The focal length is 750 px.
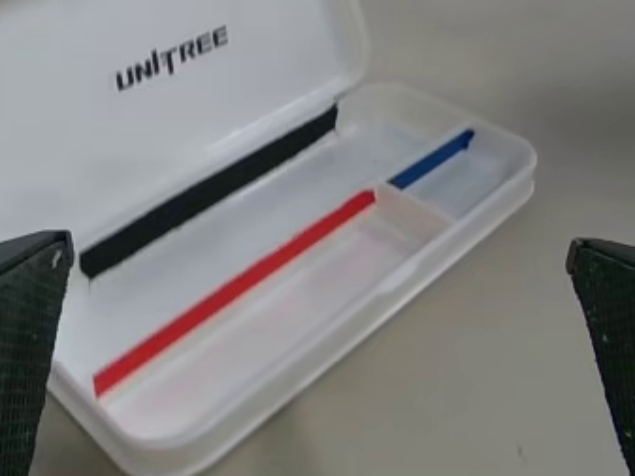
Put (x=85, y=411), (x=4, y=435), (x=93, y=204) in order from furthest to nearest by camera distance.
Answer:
(x=93, y=204) → (x=85, y=411) → (x=4, y=435)

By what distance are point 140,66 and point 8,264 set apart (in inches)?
7.18

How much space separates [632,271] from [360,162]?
0.223m

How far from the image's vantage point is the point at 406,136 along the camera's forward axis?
32.3 centimetres

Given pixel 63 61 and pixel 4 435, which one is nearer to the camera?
pixel 4 435

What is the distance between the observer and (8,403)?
78 mm

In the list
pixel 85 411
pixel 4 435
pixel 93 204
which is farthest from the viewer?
pixel 93 204

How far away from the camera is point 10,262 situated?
0.083 m

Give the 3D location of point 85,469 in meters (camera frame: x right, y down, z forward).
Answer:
(-0.065, 0.065, 0.205)

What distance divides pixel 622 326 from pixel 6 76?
0.637 feet

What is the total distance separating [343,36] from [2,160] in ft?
0.500

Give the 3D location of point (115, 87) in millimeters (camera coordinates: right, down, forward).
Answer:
(-69, -51, 248)

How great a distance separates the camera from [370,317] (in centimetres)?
23.9

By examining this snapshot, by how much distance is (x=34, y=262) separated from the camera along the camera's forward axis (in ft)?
0.293

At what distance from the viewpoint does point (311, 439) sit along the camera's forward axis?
213mm

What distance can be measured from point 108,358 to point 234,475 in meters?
0.058

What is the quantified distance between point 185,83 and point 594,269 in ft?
0.642

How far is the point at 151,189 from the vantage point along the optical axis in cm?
26.7

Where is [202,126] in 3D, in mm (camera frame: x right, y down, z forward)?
(-43, -42, 278)

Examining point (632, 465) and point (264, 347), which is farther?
point (264, 347)

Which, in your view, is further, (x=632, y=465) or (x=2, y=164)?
(x=2, y=164)

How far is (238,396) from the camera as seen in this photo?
0.208 metres

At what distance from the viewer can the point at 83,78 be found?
239 mm
